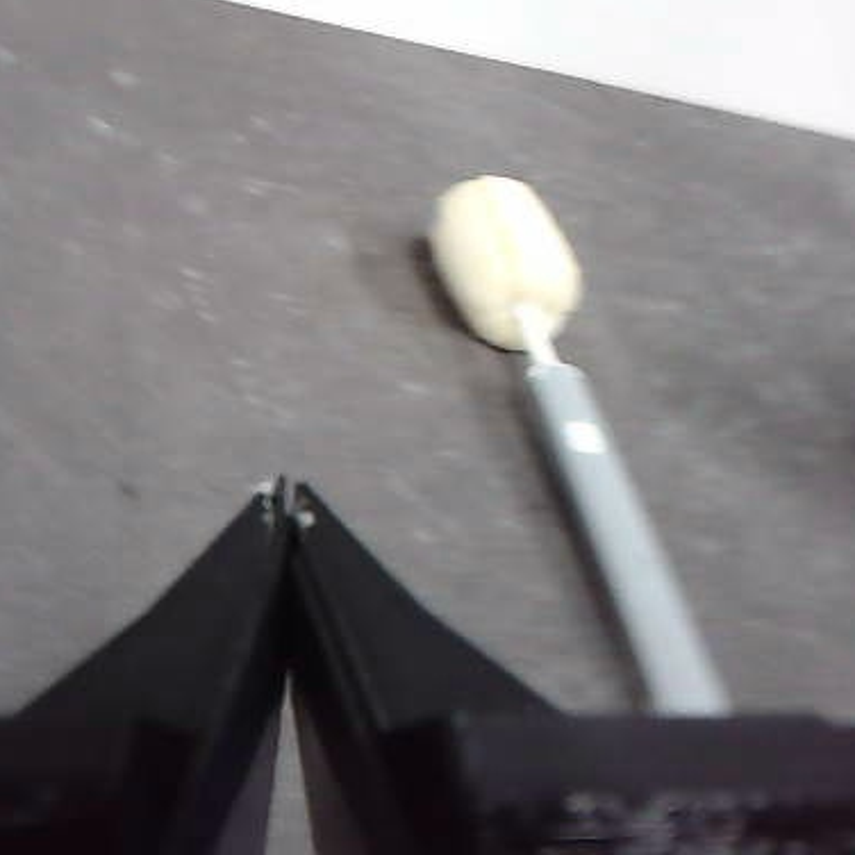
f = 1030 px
Prompt: Find the distance between the sponge at column 508, row 269 and the brush handle at column 669, row 651. Give it in m.
Response: Roughly 0.173m.

Prompt: Determine whether the sponge at column 508, row 269 or the brush handle at column 669, row 651 is closer to the camera.
Response: The closer one is the brush handle.

Prompt: How much jaw opening does the sponge at column 508, row 269 require? Give it in m.
Response: Around 0.055m, I'd say.

